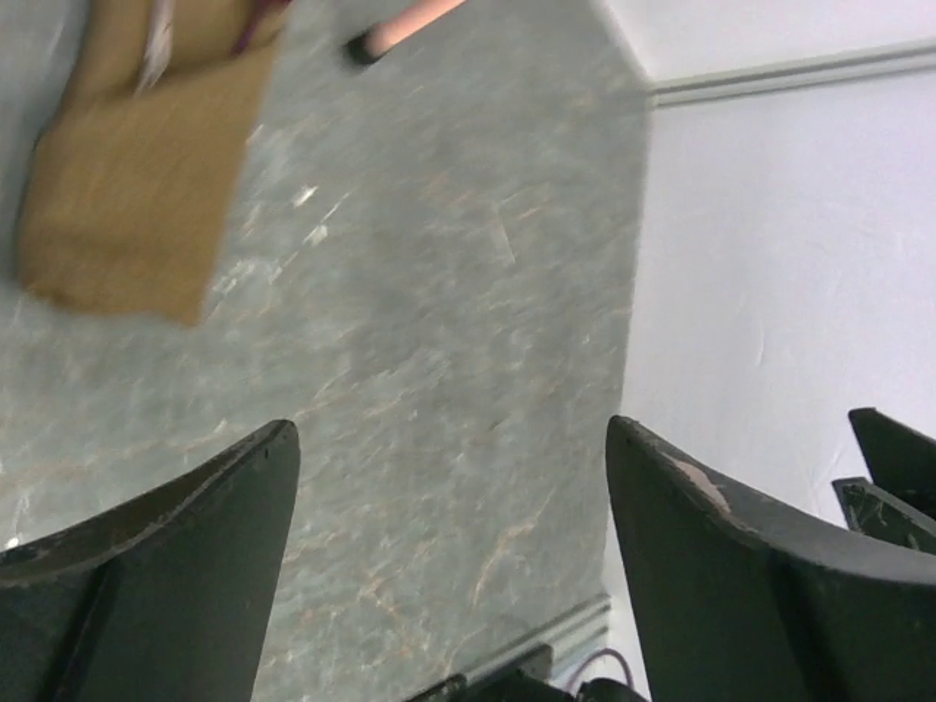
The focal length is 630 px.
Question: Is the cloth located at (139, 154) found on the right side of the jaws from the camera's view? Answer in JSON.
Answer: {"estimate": false}

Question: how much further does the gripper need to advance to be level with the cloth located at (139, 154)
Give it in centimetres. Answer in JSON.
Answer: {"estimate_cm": 15.6}

